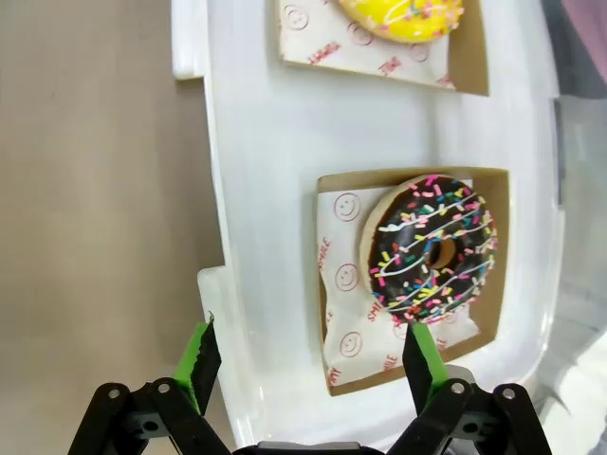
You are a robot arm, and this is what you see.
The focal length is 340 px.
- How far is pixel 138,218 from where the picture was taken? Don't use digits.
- Eighteen centimetres.
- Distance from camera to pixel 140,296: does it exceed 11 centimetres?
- Yes.
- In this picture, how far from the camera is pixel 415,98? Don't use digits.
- Twenty-one centimetres.
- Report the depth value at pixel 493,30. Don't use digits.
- Twenty-two centimetres.
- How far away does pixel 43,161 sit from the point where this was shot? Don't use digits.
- Fifteen centimetres.
